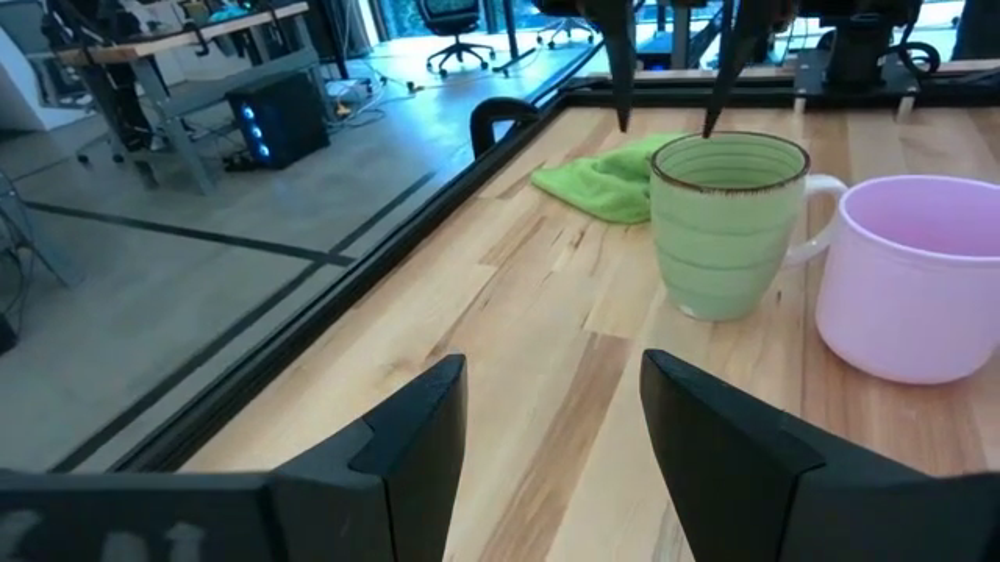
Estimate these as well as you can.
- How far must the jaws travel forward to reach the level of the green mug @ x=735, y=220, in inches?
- About 7.1 in along the axis.
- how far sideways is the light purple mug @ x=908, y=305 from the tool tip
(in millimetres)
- I'd say 186 mm to the right.
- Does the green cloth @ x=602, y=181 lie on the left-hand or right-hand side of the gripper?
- Right, judging by the image.
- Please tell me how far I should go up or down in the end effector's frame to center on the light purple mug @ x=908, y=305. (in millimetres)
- It's 37 mm down in the gripper's frame.
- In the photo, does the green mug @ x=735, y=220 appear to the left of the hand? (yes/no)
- no
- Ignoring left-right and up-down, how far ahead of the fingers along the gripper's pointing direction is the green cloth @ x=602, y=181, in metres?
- Looks like 0.385 m.
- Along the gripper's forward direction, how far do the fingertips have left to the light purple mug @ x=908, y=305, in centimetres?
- 13.0 cm ahead.
